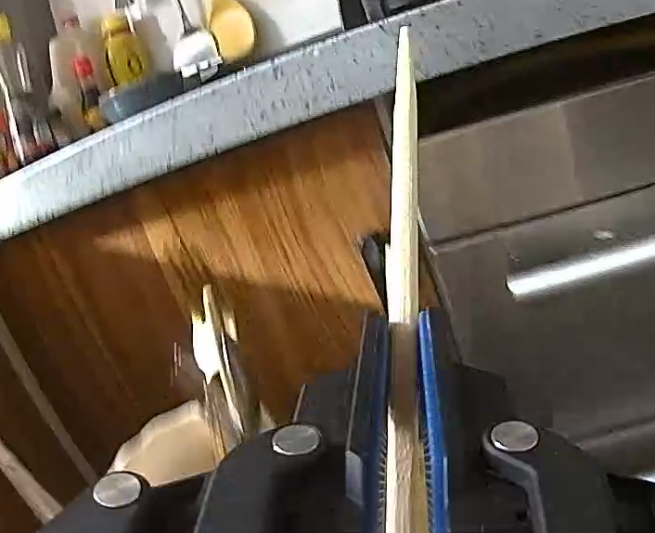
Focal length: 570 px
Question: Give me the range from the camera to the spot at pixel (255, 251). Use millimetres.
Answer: Roughly 440 mm.

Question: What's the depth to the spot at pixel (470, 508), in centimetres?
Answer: Roughly 7.0 cm.

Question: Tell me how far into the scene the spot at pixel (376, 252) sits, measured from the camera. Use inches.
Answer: Roughly 15.7 in.

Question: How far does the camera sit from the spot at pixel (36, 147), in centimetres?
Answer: Roughly 75.5 cm.

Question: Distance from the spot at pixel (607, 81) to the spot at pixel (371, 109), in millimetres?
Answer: Roughly 164 mm.

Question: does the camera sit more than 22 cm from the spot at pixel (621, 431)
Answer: Yes.

